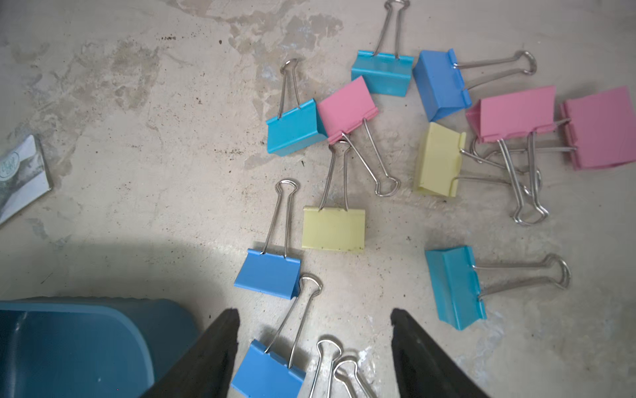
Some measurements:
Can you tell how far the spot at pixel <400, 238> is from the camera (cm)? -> approximately 19.4 cm
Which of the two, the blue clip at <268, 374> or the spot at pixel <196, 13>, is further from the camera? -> the spot at pixel <196, 13>
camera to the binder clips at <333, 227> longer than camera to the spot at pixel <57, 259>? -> no
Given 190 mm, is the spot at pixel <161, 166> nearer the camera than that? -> no
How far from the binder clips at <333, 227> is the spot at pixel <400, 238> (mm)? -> approximately 62 mm
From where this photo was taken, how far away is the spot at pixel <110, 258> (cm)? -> approximately 24.0 cm
